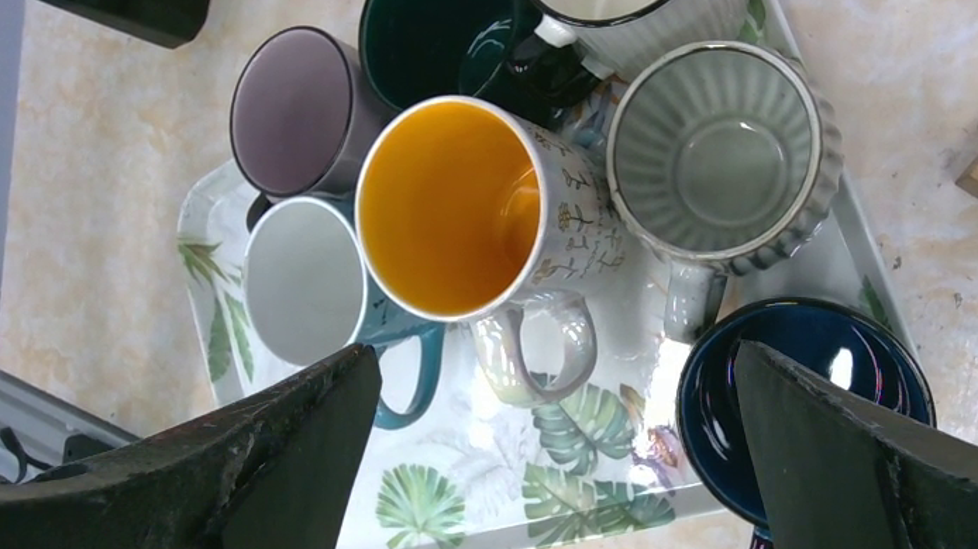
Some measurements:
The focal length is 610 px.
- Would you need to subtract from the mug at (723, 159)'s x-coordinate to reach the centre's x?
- yes
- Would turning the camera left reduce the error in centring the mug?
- no
